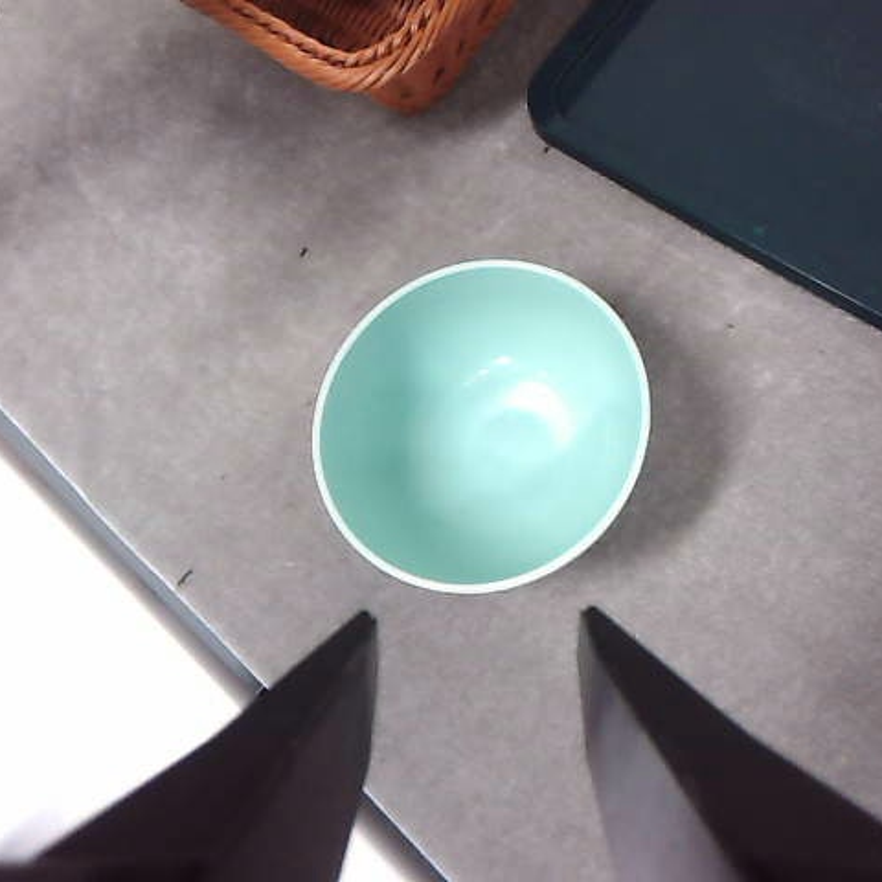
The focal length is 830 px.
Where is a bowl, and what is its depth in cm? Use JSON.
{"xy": [482, 423], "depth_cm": 34.1}
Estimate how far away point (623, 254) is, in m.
0.35
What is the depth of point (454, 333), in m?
0.33
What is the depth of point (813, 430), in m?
0.30
